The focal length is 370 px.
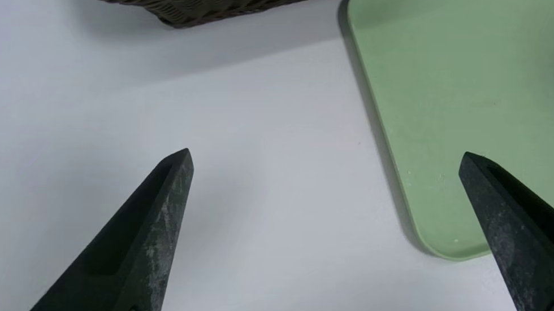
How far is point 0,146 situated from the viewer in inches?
13.69

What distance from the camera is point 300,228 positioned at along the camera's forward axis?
308mm

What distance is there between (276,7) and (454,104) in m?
0.193

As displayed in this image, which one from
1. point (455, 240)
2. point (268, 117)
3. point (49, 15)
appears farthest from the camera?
point (49, 15)

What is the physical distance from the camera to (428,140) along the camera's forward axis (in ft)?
1.041

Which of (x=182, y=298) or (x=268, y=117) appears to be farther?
(x=268, y=117)

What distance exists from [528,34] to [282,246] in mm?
306

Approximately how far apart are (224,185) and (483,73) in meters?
0.258

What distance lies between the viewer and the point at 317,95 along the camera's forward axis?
1.111 ft

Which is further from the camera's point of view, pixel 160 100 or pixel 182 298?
pixel 160 100

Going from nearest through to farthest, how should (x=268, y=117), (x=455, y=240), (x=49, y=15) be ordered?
(x=455, y=240) < (x=268, y=117) < (x=49, y=15)

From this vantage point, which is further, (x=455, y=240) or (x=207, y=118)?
(x=207, y=118)

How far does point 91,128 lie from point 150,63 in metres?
0.082

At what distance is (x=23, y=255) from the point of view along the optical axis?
32.0cm

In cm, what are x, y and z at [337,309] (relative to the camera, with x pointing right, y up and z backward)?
(4.9, -12.6, -28.9)

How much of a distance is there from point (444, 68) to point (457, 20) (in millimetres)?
53

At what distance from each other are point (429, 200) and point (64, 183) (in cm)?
32.1

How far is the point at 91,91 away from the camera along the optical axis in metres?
0.356

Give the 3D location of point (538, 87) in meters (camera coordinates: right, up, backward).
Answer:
(0.241, 0.063, -0.322)

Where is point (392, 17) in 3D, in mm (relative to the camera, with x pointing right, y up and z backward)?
(111, 133, -351)

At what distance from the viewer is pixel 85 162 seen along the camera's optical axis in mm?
338

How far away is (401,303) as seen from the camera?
0.286 m

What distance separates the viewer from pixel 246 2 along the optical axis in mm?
341
